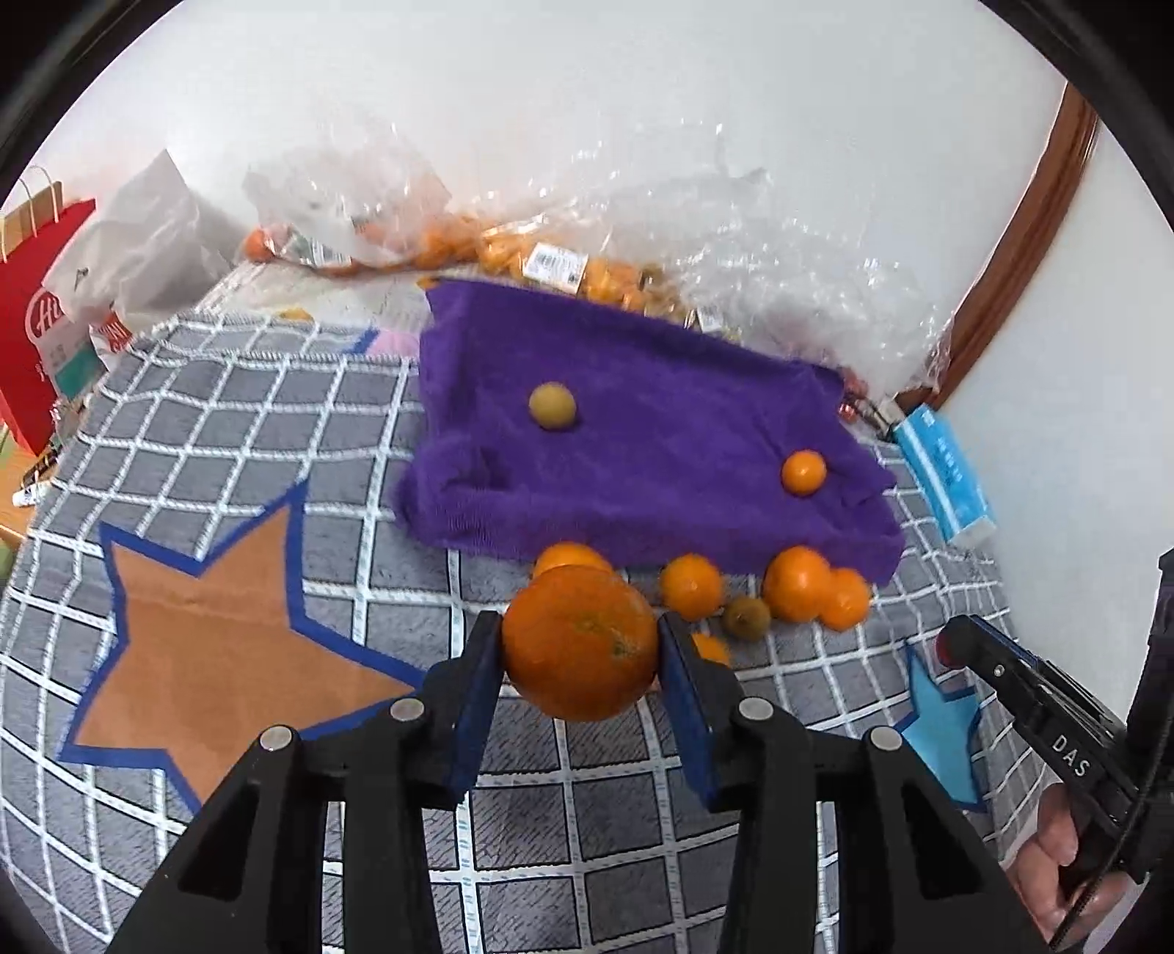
<question>need distance the purple towel at pixel column 660, row 456 to the small green-brown fruit at pixel column 552, row 406</question>
<answer>7.9 cm</answer>
<question>With the gripper opened to 6.1 cm, will the small green-brown fruit at pixel column 552, row 406 fit between the fingers?</question>
<answer>Yep</answer>
<question>From where this photo was taken, how far away is the grey checked blanket at pixel column 219, row 456?</question>
<answer>18.8 cm</answer>
<question>The small orange at pixel column 805, row 471 is how far from the camera?</question>
<answer>29.7 cm</answer>
<question>Estimate how far from the lens the purple towel at pixel column 660, row 456 is.</question>
<answer>28.8 cm</answer>
